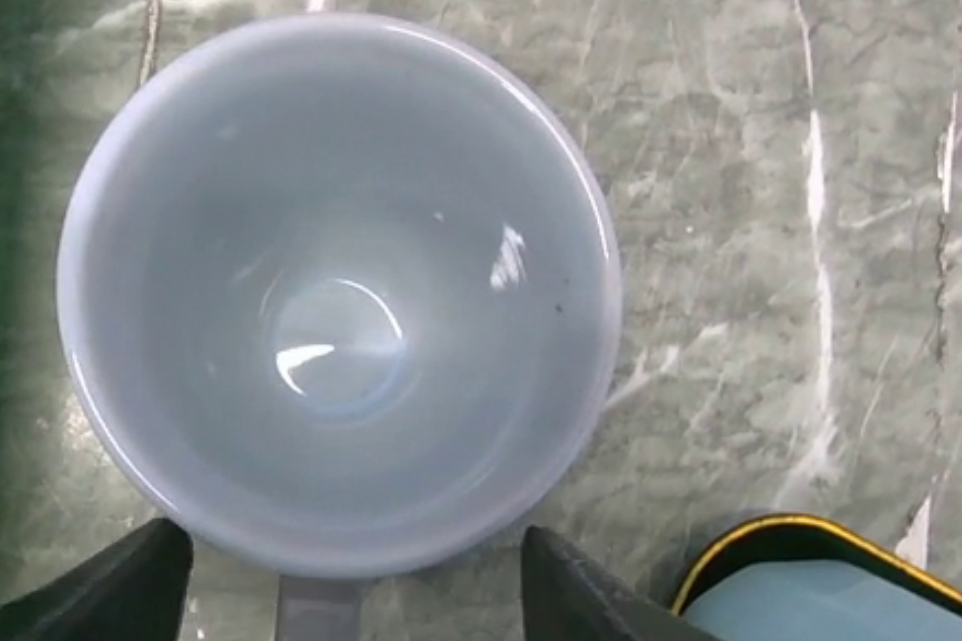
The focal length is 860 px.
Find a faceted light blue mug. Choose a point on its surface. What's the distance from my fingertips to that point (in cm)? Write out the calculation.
Where the fingertips would meet: pixel (351, 544), depth ≈ 14.9 cm
Faceted light blue mug: pixel (341, 273), depth ≈ 20.1 cm
Ahead = object depth - fingertip depth = 20.1 - 14.9 = 5.2 cm
Right of the fingertips ≈ -0.4 cm
Down from the fingertips ≈ -5.7 cm
Distance = √(ahead² + right² + down²) = √(5.2² + (-0.4)² + (-5.7)²) = 7.7 cm
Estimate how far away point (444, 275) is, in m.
0.178
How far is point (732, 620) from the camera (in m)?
0.201
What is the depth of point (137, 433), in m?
0.129
